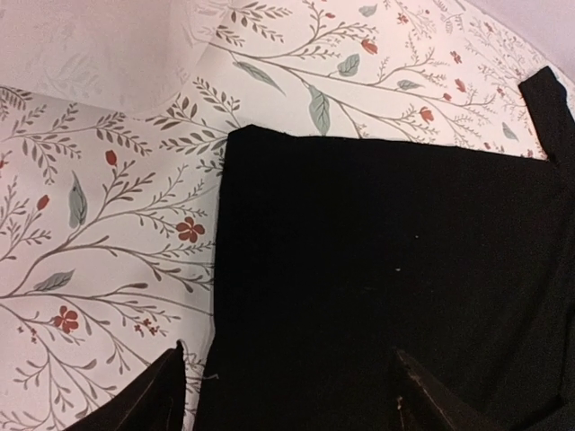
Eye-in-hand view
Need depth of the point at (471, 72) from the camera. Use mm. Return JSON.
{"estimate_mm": 262}
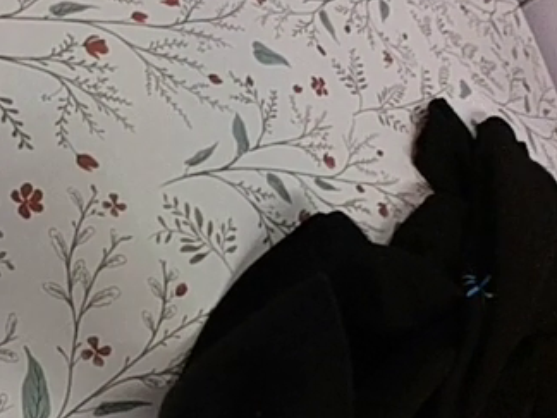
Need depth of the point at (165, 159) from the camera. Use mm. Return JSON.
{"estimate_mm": 319}
